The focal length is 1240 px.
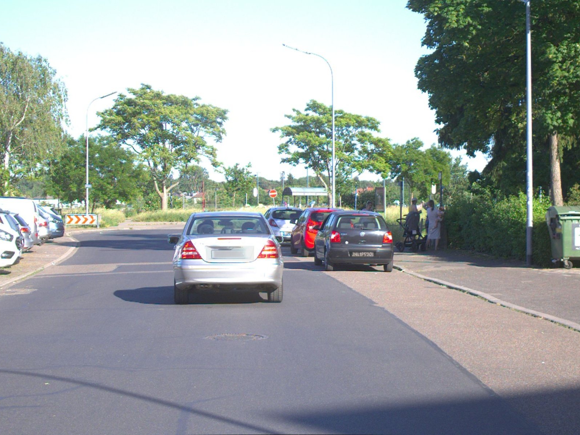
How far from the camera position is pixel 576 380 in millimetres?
11048

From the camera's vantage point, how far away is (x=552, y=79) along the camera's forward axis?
109 ft

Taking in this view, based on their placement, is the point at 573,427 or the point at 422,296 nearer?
the point at 573,427

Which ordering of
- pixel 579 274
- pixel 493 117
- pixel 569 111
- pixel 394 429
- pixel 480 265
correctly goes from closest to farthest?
pixel 394 429
pixel 579 274
pixel 480 265
pixel 569 111
pixel 493 117

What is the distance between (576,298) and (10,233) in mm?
13708

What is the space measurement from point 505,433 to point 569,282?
16.5 m

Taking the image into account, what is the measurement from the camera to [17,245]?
2887 cm

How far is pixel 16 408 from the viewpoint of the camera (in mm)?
9326

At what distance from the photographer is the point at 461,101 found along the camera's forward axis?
3563cm

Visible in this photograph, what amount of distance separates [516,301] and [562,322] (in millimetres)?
3830

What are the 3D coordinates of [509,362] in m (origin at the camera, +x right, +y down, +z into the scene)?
(2.13, 1.40, 12.11)

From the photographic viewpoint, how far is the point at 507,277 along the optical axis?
26.5 m

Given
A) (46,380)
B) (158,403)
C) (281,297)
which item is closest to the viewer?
(158,403)

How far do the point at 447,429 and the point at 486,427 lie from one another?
0.31 meters

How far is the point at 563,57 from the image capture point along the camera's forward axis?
99.5ft

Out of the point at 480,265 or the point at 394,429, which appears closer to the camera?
the point at 394,429

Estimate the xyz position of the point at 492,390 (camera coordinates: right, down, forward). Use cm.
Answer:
(168, 143, 1032)

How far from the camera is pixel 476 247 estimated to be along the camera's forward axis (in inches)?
1490

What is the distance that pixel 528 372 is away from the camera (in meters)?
11.5

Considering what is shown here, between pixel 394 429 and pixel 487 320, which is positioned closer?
pixel 394 429

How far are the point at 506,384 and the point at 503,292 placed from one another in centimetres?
1189

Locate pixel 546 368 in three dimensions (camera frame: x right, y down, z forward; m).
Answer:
(2.40, 1.40, 11.65)

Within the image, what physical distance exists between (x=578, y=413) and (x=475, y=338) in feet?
17.5
